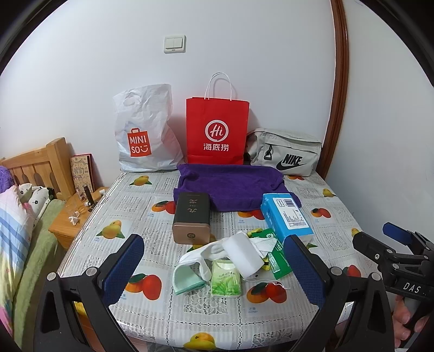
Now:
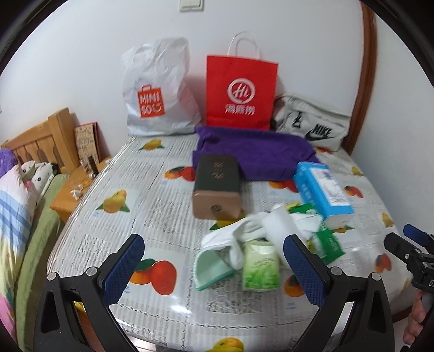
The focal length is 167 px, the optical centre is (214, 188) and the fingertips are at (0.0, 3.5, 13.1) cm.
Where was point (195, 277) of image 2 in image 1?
[173, 285]
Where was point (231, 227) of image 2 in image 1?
[200, 249]
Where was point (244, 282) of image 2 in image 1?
[212, 290]
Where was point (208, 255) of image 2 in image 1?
[183, 270]
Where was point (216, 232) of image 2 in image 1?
[189, 253]
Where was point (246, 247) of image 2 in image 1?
[213, 264]
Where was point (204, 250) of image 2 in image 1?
[179, 265]
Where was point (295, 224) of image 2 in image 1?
[253, 246]
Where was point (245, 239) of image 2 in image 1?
[213, 258]
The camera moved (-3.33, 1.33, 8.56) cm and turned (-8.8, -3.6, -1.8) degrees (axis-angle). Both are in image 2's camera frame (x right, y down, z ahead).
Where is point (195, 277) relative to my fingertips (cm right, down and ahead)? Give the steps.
Same point in image 1: (173, 285)
Lens distortion: too large to triangulate
Estimated depth: about 18.2 cm
Right of the camera: about -2.3 cm
Down from the camera: about 11.0 cm
From the fingertips = (right, down, depth) - fingertips = (-2.3, 11.0, 18.2) - (0.0, 3.5, 13.1) = (-2.3, 7.5, 5.1) cm
Between the fingers? no
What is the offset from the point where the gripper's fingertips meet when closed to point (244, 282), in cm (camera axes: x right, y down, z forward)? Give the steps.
Same point in image 1: (212, 290)
Lens distortion: too large to triangulate
Estimated depth: about 19.7 cm
Right of the camera: about 4.1 cm
Down from the camera: about 12.8 cm
From the fingertips = (right, down, depth) - fingertips = (4.1, 12.8, 19.7) - (0.0, 3.5, 13.1) = (4.1, 9.3, 6.6) cm
Between the fingers? no
